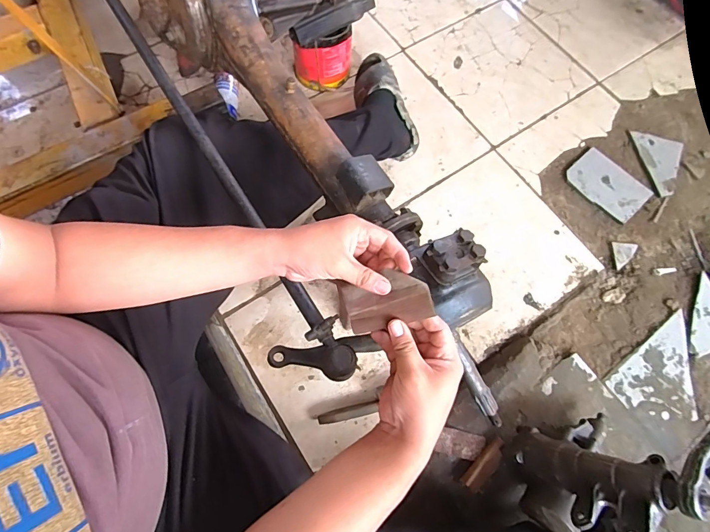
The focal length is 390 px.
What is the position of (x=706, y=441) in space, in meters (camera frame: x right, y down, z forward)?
(0.473, 0.237, 0.522)

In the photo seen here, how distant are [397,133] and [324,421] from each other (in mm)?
641

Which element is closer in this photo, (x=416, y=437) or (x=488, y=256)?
(x=416, y=437)

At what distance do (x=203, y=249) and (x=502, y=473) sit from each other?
2.262 feet

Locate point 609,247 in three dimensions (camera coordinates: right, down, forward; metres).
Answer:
(0.607, -0.045, 0.923)

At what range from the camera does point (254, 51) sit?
65.7 centimetres

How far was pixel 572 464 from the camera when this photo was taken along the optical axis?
2.007 ft

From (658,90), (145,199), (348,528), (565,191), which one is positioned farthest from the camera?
(658,90)

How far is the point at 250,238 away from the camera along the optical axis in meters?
0.413

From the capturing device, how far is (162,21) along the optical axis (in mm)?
718

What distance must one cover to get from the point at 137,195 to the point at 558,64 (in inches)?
44.86

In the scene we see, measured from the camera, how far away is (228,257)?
1.359 ft

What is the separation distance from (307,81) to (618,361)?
0.997m

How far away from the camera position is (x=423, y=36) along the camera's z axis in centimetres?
112.7

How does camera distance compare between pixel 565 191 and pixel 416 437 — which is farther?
pixel 565 191

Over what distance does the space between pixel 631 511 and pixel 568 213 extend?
64.1cm

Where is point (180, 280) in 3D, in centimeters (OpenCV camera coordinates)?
(-18.8, 1.5, 42.0)

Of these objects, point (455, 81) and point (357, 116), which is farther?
point (455, 81)

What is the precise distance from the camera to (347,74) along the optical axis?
1.049m

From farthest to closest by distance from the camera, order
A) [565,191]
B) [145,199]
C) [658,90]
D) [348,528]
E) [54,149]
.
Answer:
1. [658,90]
2. [565,191]
3. [54,149]
4. [145,199]
5. [348,528]

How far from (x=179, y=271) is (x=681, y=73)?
4.611ft

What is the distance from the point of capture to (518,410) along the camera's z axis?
30.60 inches

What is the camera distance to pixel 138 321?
466mm
